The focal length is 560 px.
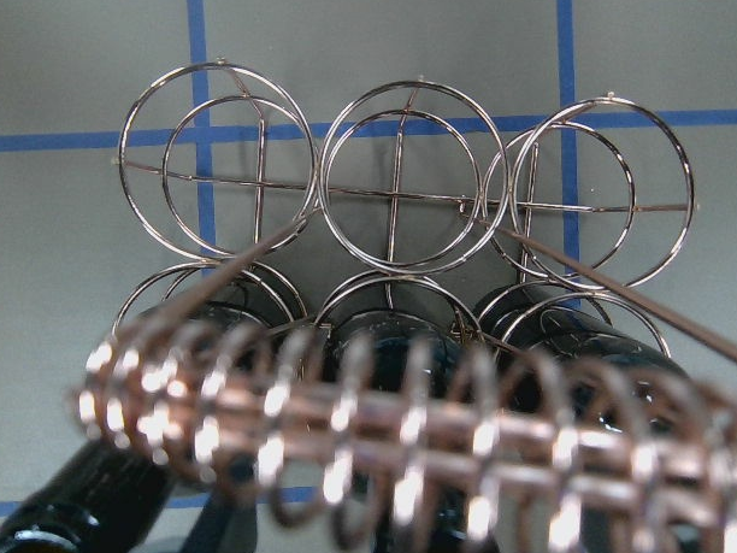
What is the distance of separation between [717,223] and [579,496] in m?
0.318

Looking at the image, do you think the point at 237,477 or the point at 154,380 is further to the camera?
the point at 237,477

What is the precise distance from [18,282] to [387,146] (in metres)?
0.253

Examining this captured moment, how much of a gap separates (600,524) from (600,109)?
0.966 ft

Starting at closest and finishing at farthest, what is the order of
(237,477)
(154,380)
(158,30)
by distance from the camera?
(154,380) < (237,477) < (158,30)

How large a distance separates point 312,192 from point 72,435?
0.225 meters

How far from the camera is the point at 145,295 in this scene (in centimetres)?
36.3

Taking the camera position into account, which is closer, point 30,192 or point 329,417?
point 329,417

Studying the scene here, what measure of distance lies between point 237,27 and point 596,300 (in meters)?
0.290

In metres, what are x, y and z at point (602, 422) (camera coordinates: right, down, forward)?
(0.073, 0.045, 0.172)

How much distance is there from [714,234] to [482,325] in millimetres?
169

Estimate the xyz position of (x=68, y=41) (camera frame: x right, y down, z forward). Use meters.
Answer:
(-0.189, -0.147, 0.348)

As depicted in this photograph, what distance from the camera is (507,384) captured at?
8.73 inches

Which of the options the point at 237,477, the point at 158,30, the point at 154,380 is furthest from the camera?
the point at 158,30

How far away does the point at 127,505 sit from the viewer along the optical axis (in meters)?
0.129

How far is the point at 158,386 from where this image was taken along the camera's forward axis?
3.93 inches

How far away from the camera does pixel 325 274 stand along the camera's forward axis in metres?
0.361

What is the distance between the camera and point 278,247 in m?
0.358

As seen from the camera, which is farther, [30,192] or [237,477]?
[30,192]

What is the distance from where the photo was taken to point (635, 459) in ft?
0.396

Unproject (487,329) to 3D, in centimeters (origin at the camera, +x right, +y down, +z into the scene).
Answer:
(7.5, 3.3, 35.0)

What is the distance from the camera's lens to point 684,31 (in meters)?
0.354

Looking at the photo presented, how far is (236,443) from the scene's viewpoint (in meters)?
0.093
